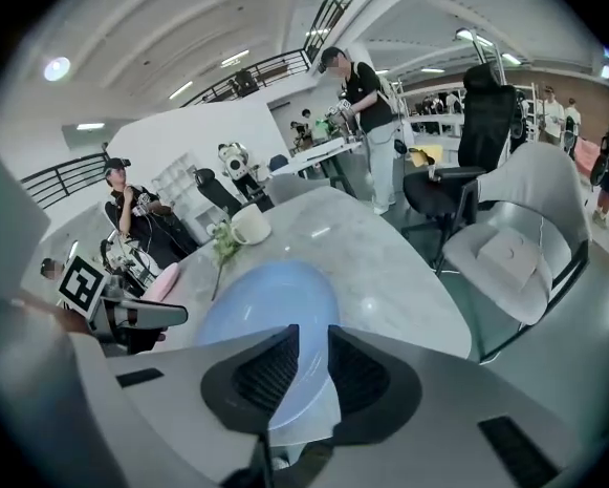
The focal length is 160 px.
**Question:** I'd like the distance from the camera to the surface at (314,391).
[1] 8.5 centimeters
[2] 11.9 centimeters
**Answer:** [2]

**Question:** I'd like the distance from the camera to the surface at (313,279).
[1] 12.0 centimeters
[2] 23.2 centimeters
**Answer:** [2]

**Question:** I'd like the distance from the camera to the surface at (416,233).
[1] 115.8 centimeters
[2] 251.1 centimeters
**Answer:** [1]

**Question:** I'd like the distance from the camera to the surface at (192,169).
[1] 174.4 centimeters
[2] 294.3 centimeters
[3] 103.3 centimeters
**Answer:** [2]

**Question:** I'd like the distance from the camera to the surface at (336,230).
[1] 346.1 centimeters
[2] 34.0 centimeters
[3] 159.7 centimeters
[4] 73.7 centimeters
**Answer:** [2]

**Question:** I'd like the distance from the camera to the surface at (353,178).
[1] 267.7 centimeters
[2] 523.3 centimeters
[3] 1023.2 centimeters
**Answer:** [1]

